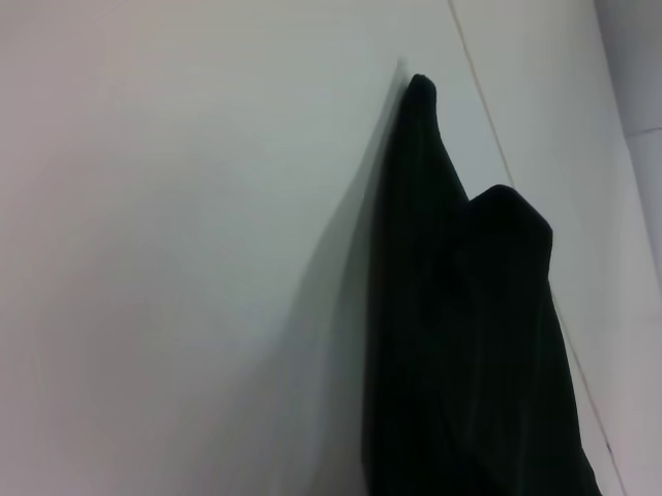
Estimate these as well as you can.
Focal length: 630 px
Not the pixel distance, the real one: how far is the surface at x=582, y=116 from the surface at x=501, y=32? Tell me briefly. Estimated: 28.3 cm.
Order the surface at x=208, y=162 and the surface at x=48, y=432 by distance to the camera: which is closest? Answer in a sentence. The surface at x=48, y=432 is in front.
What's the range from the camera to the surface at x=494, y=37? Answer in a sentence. Its depth is about 41.0 cm.
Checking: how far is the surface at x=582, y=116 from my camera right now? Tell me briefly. Estimated at 66.3 cm.
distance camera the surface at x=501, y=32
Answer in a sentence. I'd say 42.4 cm.
